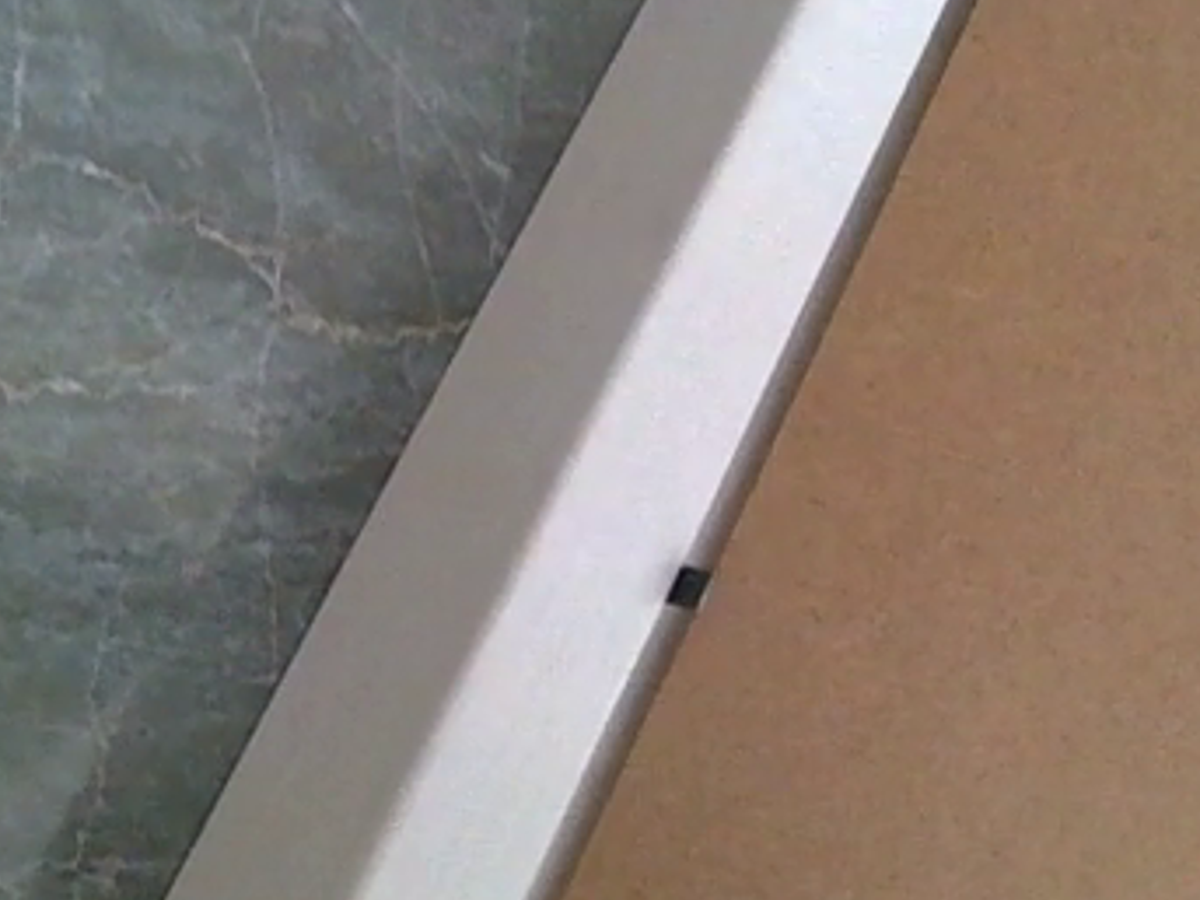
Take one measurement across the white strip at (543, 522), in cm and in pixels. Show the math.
Actual size ≈ 2.9 cm
Endpoints: (408, 452), (662, 585)
Apparent size = √((662 − 408)² + (585 − 452)²) = 287 px
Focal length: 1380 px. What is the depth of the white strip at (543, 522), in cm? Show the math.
Distance from the camera = focal length × actual size / apparent size = 1380 × 2.9 / 287 = 13.9 cm
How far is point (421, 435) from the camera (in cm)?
14.0
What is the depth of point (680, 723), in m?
0.140
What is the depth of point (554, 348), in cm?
13.4
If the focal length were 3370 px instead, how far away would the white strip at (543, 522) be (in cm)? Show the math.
Distance from the camera = focal length × actual size / apparent size = 3370 × 2.9 / 287 = 34.1 cm
